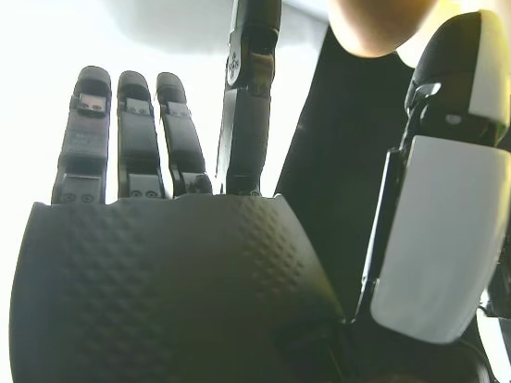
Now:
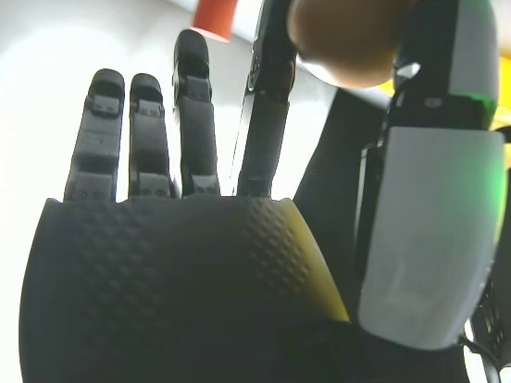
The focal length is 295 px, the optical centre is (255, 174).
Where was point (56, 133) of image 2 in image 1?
out of view
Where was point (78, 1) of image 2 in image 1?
out of view
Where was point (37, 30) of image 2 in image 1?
out of view
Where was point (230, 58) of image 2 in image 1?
out of view
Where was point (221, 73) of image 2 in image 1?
[174, 18]
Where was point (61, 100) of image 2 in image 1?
out of view
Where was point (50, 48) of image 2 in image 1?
out of view
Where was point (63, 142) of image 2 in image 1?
out of view
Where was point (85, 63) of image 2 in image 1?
out of view
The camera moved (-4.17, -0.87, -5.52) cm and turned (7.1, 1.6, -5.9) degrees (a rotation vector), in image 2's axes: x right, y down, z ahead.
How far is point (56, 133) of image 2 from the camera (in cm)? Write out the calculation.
Match in image 1: out of view, so can't triangulate
Depth ~ 30.9 cm
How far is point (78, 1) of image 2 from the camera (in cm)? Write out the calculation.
Match in image 1: out of view, so can't triangulate
Depth ~ 28.3 cm
